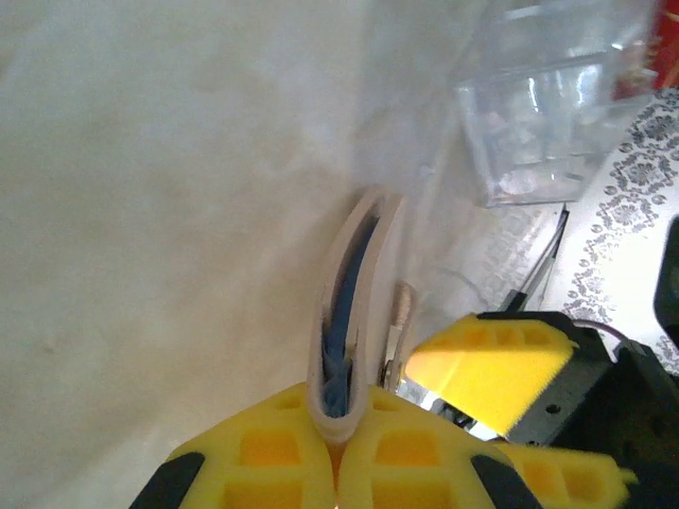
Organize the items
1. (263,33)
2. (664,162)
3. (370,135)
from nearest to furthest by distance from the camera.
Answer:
(263,33) → (370,135) → (664,162)

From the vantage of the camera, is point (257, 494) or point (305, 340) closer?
point (257, 494)

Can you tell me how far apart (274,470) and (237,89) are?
6.8 cm

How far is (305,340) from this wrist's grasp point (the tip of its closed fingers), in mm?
40

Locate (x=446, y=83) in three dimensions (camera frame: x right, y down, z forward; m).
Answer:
(0.042, -0.064, 0.153)

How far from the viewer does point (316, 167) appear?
0.355 ft

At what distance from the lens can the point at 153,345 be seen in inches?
3.31

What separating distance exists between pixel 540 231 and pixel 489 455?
1.469 feet

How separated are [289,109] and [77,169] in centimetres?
4.7

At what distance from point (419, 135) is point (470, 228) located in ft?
0.34

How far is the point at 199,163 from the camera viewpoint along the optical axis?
0.08m

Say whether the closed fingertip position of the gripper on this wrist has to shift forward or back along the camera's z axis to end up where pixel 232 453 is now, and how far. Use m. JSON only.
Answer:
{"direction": "back", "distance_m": 0.029}

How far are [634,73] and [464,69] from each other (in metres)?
0.11

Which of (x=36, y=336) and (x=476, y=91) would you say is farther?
(x=476, y=91)

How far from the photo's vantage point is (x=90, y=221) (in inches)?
2.61

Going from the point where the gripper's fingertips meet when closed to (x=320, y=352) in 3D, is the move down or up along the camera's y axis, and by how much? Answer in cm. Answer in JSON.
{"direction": "up", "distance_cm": 1.7}

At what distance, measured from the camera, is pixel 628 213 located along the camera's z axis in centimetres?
57.1

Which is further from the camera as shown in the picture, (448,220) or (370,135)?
(448,220)

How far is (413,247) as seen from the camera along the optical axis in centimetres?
17.8

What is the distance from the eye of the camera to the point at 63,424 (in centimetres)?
7.3

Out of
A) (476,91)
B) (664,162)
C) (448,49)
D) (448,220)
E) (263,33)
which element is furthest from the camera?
(664,162)

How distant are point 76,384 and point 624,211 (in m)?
0.68

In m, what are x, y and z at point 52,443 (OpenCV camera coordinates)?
(-0.050, 0.033, 0.073)

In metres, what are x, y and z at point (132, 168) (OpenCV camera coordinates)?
(-0.033, -0.015, 0.069)

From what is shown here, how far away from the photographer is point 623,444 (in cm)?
14.6

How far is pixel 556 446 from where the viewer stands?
0.589ft

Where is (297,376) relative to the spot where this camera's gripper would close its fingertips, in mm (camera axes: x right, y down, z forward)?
(-12, 4, 41)
